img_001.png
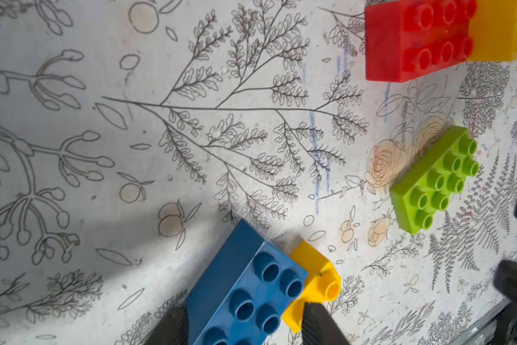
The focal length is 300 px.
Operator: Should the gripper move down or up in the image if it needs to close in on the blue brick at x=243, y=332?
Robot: down
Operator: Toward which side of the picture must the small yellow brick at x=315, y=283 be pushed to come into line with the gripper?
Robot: left
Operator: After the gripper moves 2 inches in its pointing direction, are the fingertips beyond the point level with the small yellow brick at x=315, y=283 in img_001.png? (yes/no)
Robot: yes
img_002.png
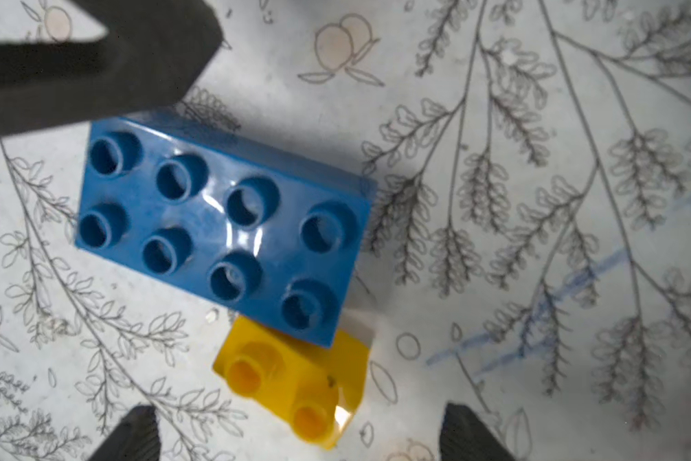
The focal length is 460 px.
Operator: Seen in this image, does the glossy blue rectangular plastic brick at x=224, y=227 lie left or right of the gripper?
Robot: left
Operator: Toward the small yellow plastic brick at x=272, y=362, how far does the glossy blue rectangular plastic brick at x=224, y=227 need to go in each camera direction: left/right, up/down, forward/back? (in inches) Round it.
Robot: 0 inches to the right, 1 inch down, 0 inches forward
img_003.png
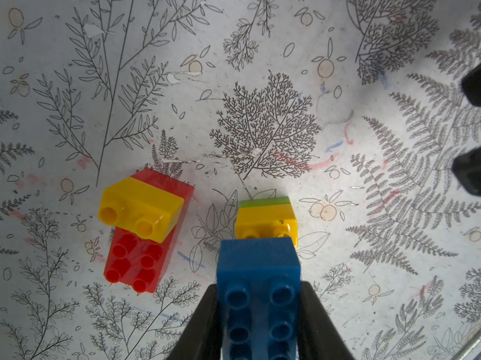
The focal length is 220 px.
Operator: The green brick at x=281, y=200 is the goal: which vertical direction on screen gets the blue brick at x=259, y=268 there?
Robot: up
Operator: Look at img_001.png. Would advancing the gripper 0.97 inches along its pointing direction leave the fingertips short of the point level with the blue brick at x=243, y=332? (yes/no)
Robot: no
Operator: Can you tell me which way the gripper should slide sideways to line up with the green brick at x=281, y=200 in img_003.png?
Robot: right
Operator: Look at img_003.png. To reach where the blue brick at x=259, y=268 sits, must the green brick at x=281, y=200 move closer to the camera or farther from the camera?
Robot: closer
